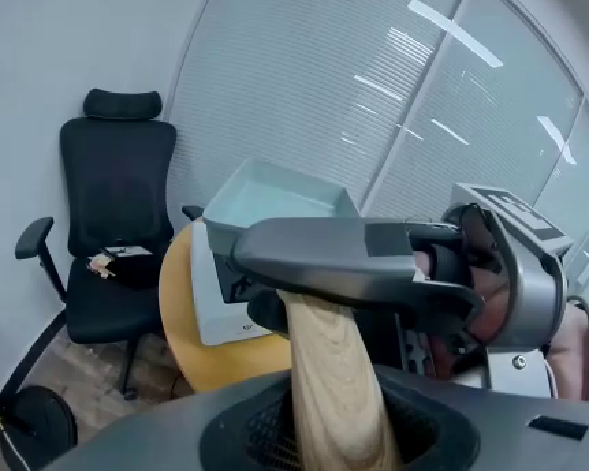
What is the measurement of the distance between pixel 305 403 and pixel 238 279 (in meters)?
0.26

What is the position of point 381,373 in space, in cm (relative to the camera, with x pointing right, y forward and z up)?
(4.0, 7.8, -6.5)

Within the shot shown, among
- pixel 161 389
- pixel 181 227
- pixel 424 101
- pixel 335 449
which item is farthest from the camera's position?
pixel 181 227

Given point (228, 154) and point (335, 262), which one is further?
point (228, 154)

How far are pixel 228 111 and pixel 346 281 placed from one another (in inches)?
41.12

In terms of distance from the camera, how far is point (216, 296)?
27.1cm

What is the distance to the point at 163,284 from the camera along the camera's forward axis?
35.3 cm

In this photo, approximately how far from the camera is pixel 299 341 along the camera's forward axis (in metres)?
0.08

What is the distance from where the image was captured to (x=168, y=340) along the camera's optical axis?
0.877 ft

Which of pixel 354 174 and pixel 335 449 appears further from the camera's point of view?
pixel 354 174

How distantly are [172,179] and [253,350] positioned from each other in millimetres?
1045

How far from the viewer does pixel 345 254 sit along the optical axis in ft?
0.24

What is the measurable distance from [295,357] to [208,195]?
3.616 ft

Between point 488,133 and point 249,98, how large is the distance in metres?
1.18

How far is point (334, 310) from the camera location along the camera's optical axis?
0.280 feet

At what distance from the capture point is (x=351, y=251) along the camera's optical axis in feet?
0.25

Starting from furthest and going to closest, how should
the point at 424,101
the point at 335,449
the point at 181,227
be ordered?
the point at 181,227, the point at 424,101, the point at 335,449

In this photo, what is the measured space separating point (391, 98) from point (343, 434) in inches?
43.04

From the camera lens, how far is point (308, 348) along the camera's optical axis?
0.08m

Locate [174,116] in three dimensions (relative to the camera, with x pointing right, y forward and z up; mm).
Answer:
(-582, 896, 574)

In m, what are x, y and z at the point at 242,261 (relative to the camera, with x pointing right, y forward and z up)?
(-0.022, 0.085, -0.010)

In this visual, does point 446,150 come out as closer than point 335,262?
No

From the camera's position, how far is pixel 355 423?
57 millimetres
